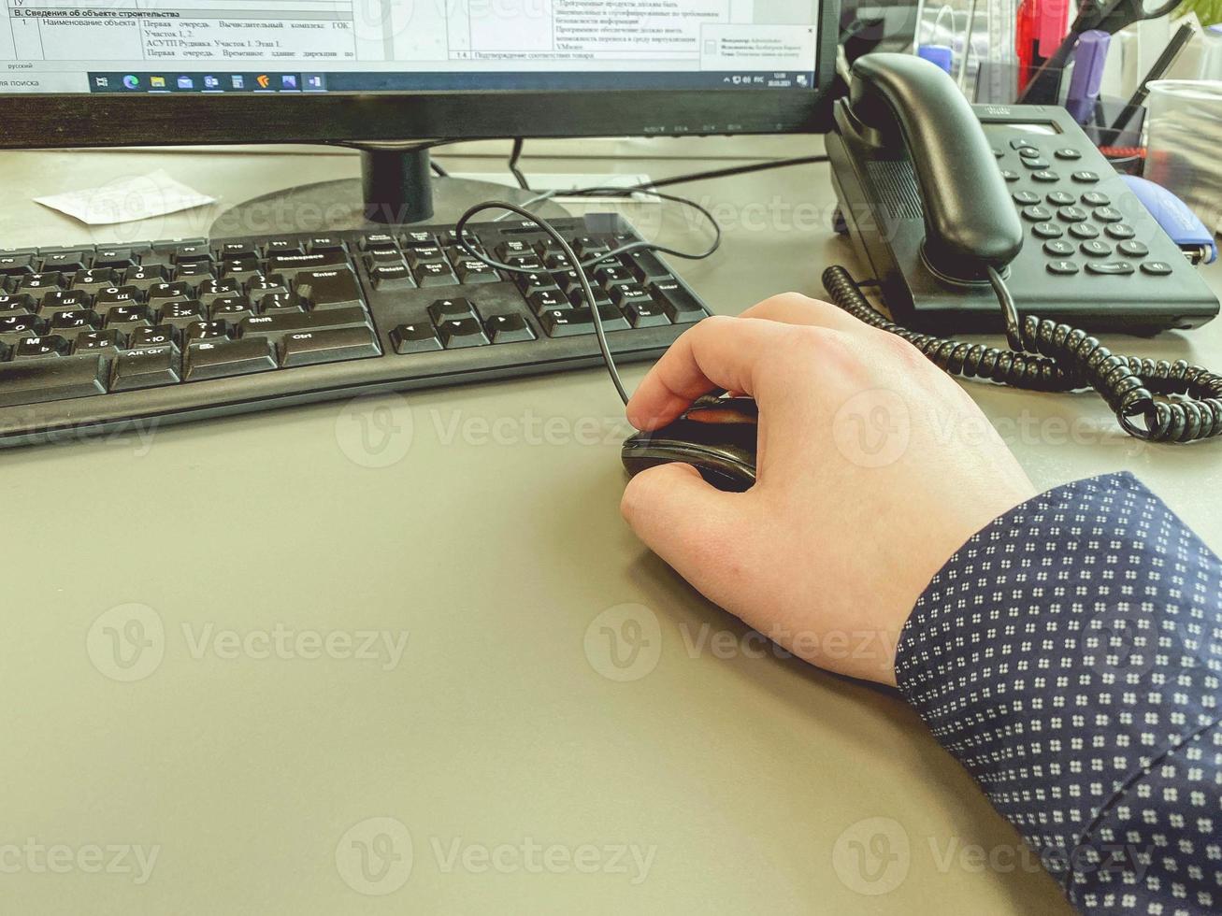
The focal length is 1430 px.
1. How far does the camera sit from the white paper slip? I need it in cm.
94.5 centimetres
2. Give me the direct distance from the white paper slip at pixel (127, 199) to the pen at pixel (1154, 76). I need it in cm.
74.8 centimetres
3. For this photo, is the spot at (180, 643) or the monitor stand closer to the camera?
the spot at (180, 643)
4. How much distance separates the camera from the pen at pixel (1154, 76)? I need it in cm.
107.8 centimetres
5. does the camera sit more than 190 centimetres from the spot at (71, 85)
nope
